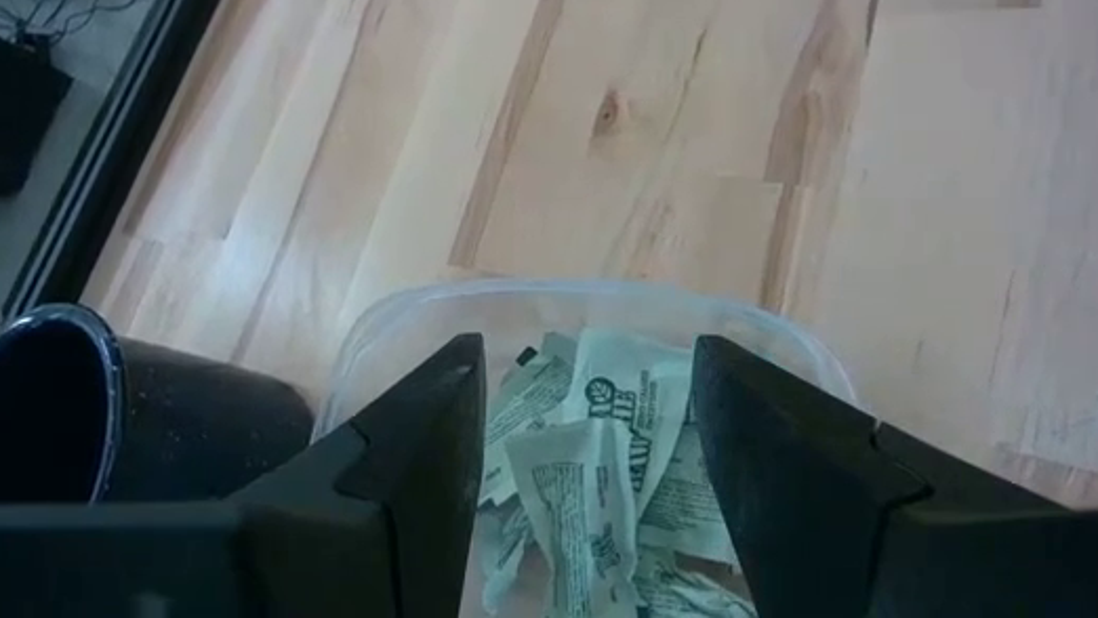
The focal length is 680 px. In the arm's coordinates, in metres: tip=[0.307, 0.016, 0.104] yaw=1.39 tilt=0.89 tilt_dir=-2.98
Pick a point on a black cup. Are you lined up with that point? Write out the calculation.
Black cup: pixel (22, 410)
Where the gripper would land if it went straight down: (706, 465)
Gap right in the image: about -0.216 m
Gap up in the image: about 0.020 m
Image right, in the arm's axes = (cos(yaw), sin(yaw)) = (cos(1.39), sin(1.39)) = (0.180, 0.984)
Image up, in the arm's axes = (-sin(yaw), cos(yaw)) = (-0.984, 0.180)
Move = gap right * image right + gap up * image up = -0.216 * (0.180, 0.984) + 0.020 * (-0.984, 0.180) = (-0.059, -0.209) m
Target = tip + move = (0.307, 0.016) + (-0.059, -0.209) = (0.248, -0.193) m
Length of the move = sqrt((-0.059)^2 + (-0.209)^2) = 0.217 m
Lined up (within 0.02 m)? 0.217 >= 0.02, so no
